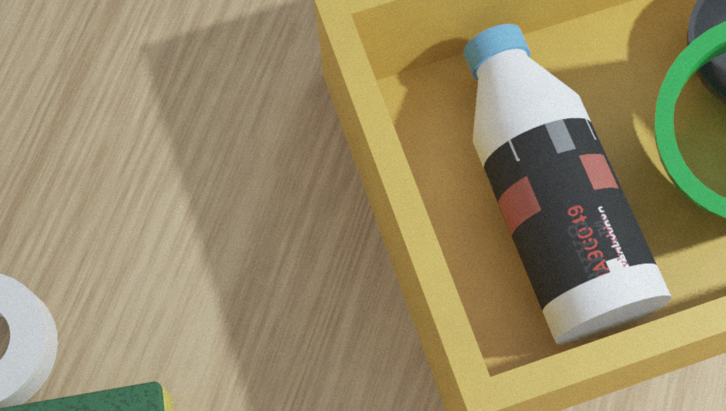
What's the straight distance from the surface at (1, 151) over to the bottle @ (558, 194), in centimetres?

28.1 centimetres

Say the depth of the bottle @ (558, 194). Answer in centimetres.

46.0 centimetres

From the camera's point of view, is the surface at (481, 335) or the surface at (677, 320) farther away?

the surface at (481, 335)

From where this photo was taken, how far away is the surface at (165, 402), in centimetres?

46.7 centimetres

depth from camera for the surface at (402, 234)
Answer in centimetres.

43.5 centimetres

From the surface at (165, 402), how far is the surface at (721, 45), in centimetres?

29.4 centimetres

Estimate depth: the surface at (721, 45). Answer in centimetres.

47.0 centimetres

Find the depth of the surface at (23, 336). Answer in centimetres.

48.0 centimetres

